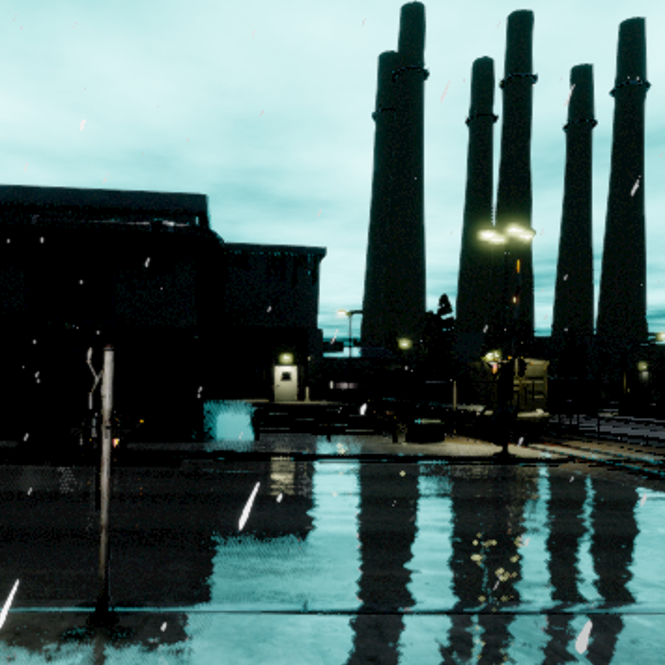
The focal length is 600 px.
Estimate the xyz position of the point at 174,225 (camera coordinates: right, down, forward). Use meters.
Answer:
(-6.73, -4.40, 25.09)

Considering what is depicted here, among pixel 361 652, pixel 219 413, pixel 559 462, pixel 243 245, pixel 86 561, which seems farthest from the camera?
pixel 243 245

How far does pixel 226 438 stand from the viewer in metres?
27.1

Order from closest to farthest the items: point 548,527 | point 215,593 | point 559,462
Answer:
point 215,593 → point 548,527 → point 559,462

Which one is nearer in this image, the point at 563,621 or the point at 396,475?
the point at 563,621

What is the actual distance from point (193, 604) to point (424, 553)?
490 centimetres

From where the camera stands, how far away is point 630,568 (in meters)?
9.86

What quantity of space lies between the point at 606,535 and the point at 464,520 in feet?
8.79

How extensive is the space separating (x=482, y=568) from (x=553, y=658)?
377 cm

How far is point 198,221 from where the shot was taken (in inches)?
1083

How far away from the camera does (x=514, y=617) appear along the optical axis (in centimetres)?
667

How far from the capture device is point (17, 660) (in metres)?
4.78

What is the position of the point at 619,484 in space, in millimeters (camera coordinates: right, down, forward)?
(8759, 4834, 19249)

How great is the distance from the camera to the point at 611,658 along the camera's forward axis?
5.77 metres

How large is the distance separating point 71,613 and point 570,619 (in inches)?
217

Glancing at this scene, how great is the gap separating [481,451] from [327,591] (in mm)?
18768

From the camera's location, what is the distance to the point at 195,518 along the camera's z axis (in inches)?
463

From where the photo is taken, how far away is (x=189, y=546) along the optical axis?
9.68 metres

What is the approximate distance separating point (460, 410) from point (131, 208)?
20614 mm

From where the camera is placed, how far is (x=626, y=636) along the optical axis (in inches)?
250

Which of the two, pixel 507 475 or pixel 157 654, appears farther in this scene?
pixel 507 475

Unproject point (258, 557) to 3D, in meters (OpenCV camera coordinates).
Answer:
(-1.21, 3.67, 9.26)

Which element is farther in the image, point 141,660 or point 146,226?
point 146,226
